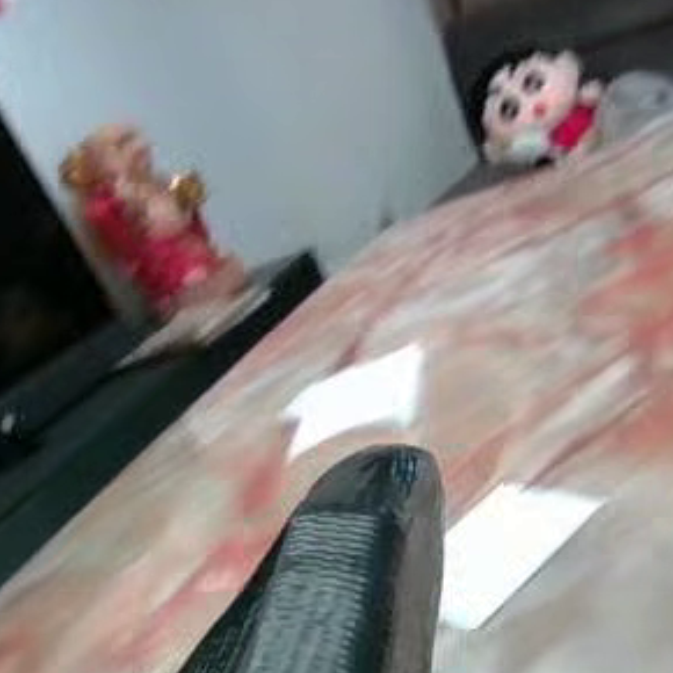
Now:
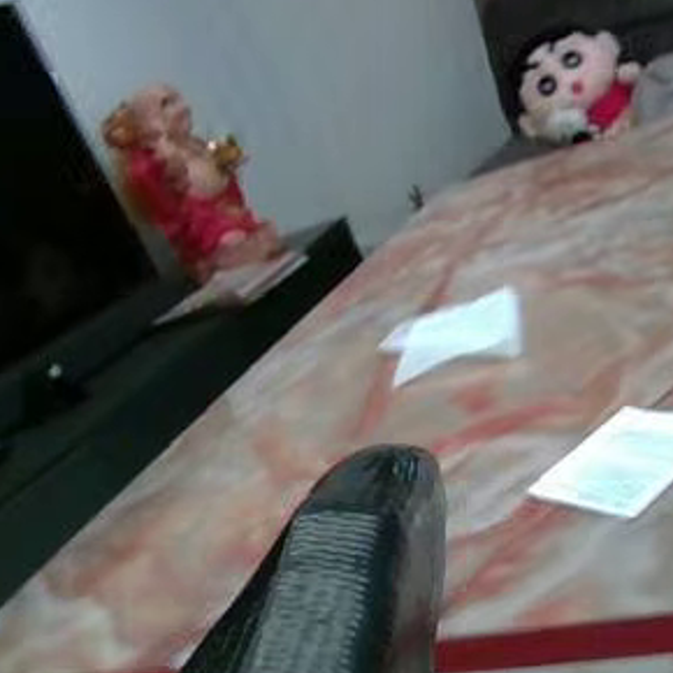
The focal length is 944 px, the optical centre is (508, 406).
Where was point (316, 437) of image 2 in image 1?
[208, 513]
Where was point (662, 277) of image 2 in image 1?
[564, 333]
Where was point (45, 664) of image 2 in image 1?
out of view
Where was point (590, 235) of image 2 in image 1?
[509, 283]
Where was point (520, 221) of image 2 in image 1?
[447, 266]
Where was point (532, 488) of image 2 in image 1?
hidden
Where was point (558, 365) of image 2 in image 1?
[448, 435]
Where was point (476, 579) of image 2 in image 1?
out of view
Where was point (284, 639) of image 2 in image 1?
on the gripper
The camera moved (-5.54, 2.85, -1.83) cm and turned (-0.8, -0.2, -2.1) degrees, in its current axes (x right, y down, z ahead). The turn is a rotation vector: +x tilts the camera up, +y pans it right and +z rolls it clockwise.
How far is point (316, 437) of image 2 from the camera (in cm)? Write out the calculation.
In image 1: (208, 513)
Lens distortion: small
Without the rotation = (208, 513) rotated by (0.8, 0.2, 2.1) degrees = (209, 489)
Shift in x = 209 - 316 = -107 px
Pixels from centre = 209 - 508 = -299 px
Depth = (focal length × move right - pixels from centre × move ahead) / shift = (944 × (-5.54) - (-299) × (-1.83)) / (-107) = (-5229.76 - 547.17) / (-107) = -5776.93 / (-107) = 54.0 cm
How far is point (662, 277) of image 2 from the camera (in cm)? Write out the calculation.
In image 1: (564, 333)
Lens distortion: small
Without the rotation = (564, 333) rotated by (0.8, 0.2, 2.1) degrees = (570, 322)
Shift in x = 570 - 662 = -92 px
Pixels from centre = 570 - 508 = 62 px
Depth = (focal length × move right - pixels from centre × move ahead) / shift = (944 × (-5.54) - 62 × (-1.83)) / (-92) = (-5229.76 - (-113.46)) / (-92) = -5116.3 / (-92) = 55.6 cm
